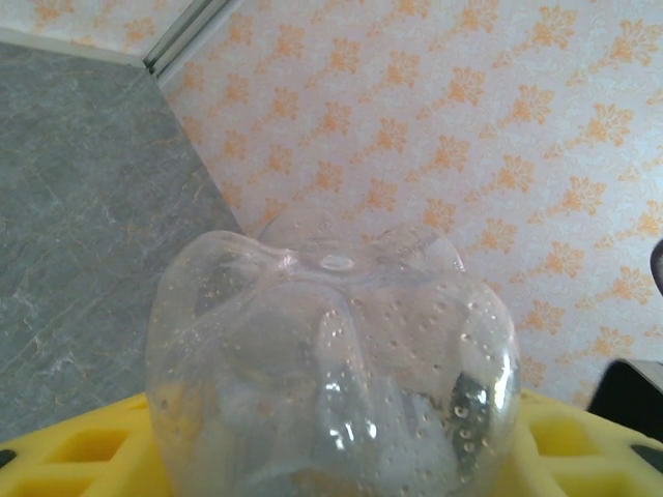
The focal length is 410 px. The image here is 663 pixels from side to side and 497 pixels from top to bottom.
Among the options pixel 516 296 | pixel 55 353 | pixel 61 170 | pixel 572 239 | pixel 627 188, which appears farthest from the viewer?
pixel 516 296

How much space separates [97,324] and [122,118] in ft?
1.036

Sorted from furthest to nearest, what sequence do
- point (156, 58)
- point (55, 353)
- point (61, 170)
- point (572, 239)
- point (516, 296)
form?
point (156, 58) → point (516, 296) → point (572, 239) → point (61, 170) → point (55, 353)

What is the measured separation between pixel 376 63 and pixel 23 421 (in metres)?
0.592

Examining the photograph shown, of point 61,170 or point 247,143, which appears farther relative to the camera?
point 247,143

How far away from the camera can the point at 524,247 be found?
590 millimetres

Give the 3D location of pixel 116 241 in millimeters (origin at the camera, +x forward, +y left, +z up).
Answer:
(481, 249, 9)

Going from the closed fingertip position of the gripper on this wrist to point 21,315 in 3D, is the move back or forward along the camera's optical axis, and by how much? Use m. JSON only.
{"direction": "forward", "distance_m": 0.274}

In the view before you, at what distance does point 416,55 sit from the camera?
577 mm

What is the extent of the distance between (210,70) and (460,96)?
425 mm

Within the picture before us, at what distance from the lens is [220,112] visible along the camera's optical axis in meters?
0.722

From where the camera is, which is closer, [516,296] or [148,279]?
[148,279]

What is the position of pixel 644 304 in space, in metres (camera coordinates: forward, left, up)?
(0.553, -0.437, -0.076)

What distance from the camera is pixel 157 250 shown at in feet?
1.724

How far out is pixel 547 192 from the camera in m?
0.561

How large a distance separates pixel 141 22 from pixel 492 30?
0.525m

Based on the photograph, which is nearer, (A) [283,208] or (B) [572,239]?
(B) [572,239]

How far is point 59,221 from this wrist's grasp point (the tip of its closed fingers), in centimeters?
45.3

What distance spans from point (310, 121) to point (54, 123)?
0.354 m

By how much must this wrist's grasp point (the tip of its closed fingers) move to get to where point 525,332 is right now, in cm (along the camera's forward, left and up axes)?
(52.5, -30.3, -9.3)

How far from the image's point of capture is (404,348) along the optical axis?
65 mm

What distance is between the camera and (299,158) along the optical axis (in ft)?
2.250

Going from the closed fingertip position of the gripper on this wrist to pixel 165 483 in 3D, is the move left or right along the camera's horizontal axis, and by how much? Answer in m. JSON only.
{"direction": "left", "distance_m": 0.028}

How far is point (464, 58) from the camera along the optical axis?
1.824 feet

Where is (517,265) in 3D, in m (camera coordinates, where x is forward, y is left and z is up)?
(0.600, -0.282, -0.024)

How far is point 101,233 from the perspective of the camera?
0.470 m

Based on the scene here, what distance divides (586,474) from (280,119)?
0.682 metres
